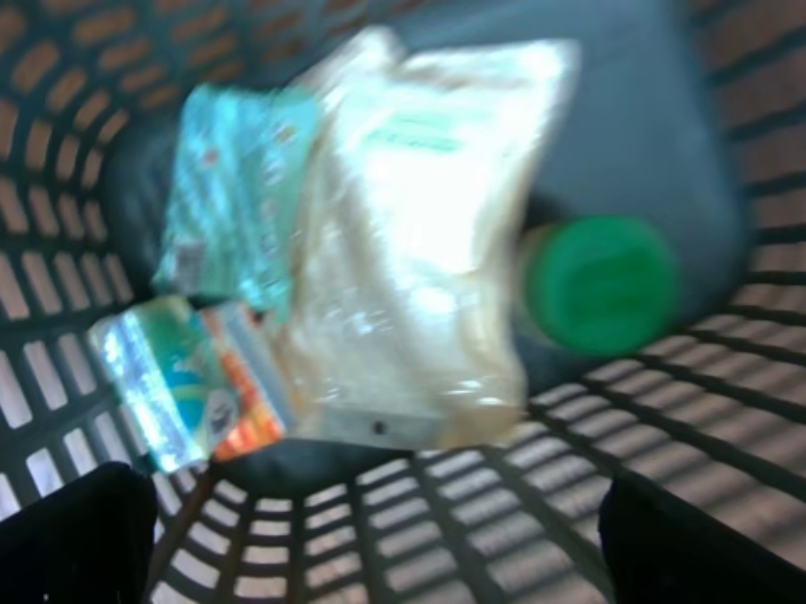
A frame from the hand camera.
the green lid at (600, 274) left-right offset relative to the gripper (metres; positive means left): -0.104
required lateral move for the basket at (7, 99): left
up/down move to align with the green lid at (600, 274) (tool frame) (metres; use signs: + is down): 0.023
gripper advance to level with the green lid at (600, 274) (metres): 0.155
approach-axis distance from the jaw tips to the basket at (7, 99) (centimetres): 13.9
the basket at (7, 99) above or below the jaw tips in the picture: above
